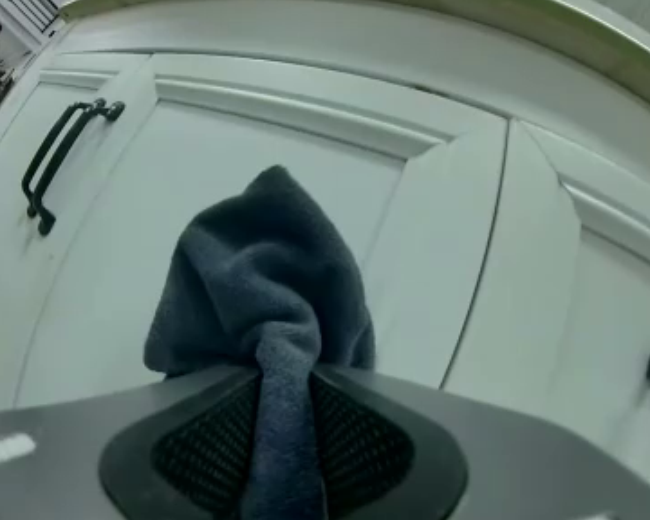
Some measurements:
(1) depth of the spot at (x=280, y=347)
Use millimetres. Digits only.
Solution: 101
(2) Okay, the spot at (x=417, y=367) versus the spot at (x=235, y=145): which one's closer to the camera?
Solution: spot at (x=417, y=367)
(3) Depth of the spot at (x=297, y=331) from the viewer? Use millimetres. Digits only.
Solution: 104
(4) Let me know the depth of the spot at (x=228, y=56). Use millimetres. Digits only.
Solution: 161
(5) Along the optical axis, what's the offset from the spot at (x=336, y=454) to the spot at (x=125, y=210)? Use millimetres. Digits only.
Solution: 53
(6) Estimate the distance that separates the spot at (x=280, y=347) and the spot at (x=417, y=367). Use millimetres. Digits only.
Solution: 59
(7) The spot at (x=297, y=331) and the spot at (x=125, y=210): distance? Use millimetres. Digits only.
Solution: 134
(8) From the spot at (x=235, y=145), how far is the spot at (x=228, y=56)? Use millimetres. Digits only.
Solution: 86
